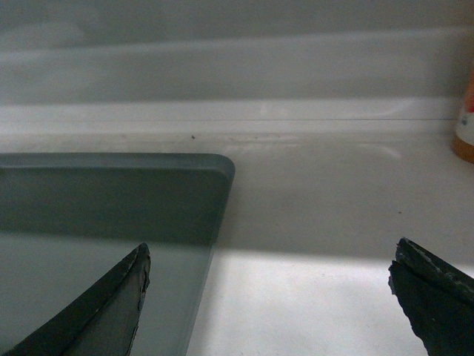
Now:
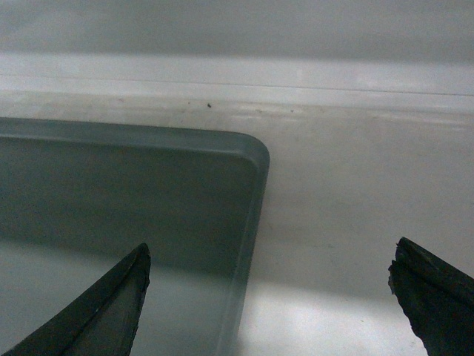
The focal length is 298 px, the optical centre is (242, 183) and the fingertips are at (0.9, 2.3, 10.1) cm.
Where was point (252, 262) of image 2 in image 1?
[219, 237]
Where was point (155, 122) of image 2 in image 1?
[151, 151]
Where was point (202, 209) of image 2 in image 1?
[183, 207]
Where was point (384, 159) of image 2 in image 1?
[323, 167]
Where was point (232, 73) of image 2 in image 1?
[211, 112]
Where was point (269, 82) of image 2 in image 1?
[240, 118]
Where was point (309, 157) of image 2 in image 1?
[266, 169]
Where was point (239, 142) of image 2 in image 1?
[214, 160]
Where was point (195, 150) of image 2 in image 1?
[181, 168]
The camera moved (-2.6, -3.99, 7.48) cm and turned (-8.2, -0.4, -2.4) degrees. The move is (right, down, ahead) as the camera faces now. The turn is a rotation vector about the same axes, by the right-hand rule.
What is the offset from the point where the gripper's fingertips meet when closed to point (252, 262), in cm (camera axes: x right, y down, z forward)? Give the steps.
Match in image 1: (219, 237)
Lens distortion: small
With the camera's turn undone = (219, 237) rotated by (8.2, 0.4, 2.4) degrees = (220, 193)
Parallax in y = 193 - 262 = -69 px
Pixels from centre = 193 - 183 = 10 px
Depth = (focal length * move down - pixels from centre * move ahead) / parallax = (298 * (-3.99) - 10 * 7.48) / (-69) = (-1189.02 - 74.8) / (-69) = -1263.82 / (-69) = 18.3 cm
Right of the camera = (x - centre x) * depth / focal length = (252 - 242) * 18.3 / 298 = 0.6 cm
Down from the camera = (y - centre y) * depth / focal length = (262 - 183) * 18.3 / 298 = 4.9 cm
From the fingertips = (right, down, depth) - fingertips = (0.6, 4.9, 18.3) - (0.9, 2.3, 10.1) = (-0.3, 2.6, 8.2) cm
Between the fingers? no
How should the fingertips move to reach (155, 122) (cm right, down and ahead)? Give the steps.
Match in image 1: (151, 151)
Lens distortion: small
With the camera's turn undone = (151, 151) rotated by (8.2, 0.4, 2.4) degrees = (153, 103)
Parallax in y = 103 - 122 = -19 px
Pixels from centre = 103 - 183 = -80 px
Depth = (focal length * move down - pixels from centre * move ahead) / parallax = (298 * (-3.99) - (-80) * 7.48) / (-19) = (-1189.02 - (-598.4)) / (-19) = -590.62 / (-19) = 31.1 cm
Right of the camera = (x - centre x) * depth / focal length = (155 - 242) * 31.1 / 298 = -9.1 cm
Down from the camera = (y - centre y) * depth / focal length = (122 - 183) * 31.1 / 298 = -6.4 cm
From the fingertips = (right, down, depth) - fingertips = (-9.1, -6.4, 31.1) - (0.9, 2.3, 10.1) = (-10.0, -8.7, 21.0) cm
Between the fingers? no
